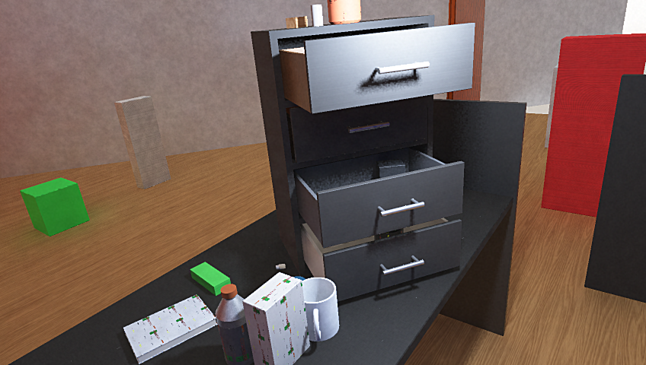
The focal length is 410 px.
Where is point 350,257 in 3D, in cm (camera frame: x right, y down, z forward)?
(6.3, 17.0, 93.4)

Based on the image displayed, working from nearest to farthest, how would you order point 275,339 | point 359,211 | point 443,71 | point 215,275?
point 275,339, point 443,71, point 359,211, point 215,275

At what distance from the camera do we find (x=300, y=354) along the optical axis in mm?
839

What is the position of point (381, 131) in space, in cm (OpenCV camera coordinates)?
(14.6, -12.7, 103.1)

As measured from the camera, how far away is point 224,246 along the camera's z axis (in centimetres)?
128.9

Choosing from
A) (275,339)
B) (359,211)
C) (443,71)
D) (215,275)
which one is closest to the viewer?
(275,339)

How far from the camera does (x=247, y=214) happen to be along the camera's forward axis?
293.0 centimetres

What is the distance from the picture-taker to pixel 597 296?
1824mm

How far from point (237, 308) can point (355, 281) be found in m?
0.294

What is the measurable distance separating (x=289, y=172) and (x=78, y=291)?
1.837 m

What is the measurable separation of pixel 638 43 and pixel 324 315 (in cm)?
222.6

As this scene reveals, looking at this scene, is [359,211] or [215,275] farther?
[215,275]

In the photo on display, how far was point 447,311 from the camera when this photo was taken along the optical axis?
178.0cm

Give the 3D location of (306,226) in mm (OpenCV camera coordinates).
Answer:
(-45, 124, 1143)

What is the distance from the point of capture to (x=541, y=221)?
2481mm

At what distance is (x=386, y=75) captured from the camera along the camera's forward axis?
2.629 ft

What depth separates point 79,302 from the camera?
83.65 inches

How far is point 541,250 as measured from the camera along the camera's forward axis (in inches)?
86.49

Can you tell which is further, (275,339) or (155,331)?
(155,331)

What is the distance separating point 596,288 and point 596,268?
10.2 cm

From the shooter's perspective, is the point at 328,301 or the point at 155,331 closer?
the point at 328,301

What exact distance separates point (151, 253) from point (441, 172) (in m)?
2.120

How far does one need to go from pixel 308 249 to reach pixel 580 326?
1.308m
